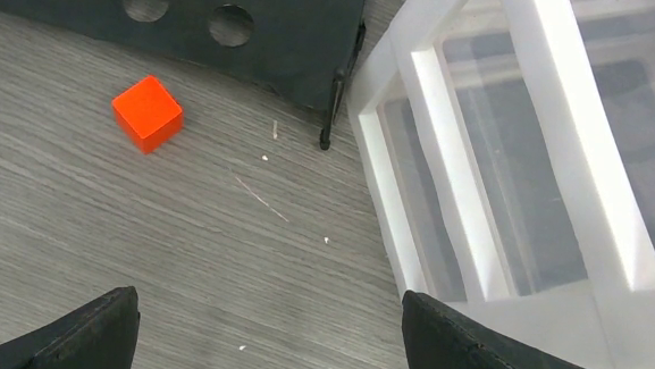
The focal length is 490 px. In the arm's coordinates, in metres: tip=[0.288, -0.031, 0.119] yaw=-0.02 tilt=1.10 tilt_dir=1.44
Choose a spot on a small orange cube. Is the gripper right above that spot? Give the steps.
Small orange cube: at (148, 111)
Where the gripper would land: (227, 323)
Error right in the picture ≈ -0.044 m
Error up in the picture ≈ 0.098 m
Picture right, in the arm's axes = (cos(yaw), sin(yaw)) = (cos(-0.02), sin(-0.02)) = (1.000, -0.020)
Picture up, in the arm's axes = (-sin(yaw), cos(yaw)) = (0.020, 1.000)
Move = error right × picture right + error up × picture up = -0.044 × (1.000, -0.020) + 0.098 × (0.020, 1.000) = (-0.042, 0.099) m
Target = tip + move = (0.288, -0.031) + (-0.042, 0.099) = (0.246, 0.068) m
Length of the move = √((-0.042)² + 0.099²) = 0.108 m
Lined up (within 0.02 m)? 0.108 ≥ 0.02, so no
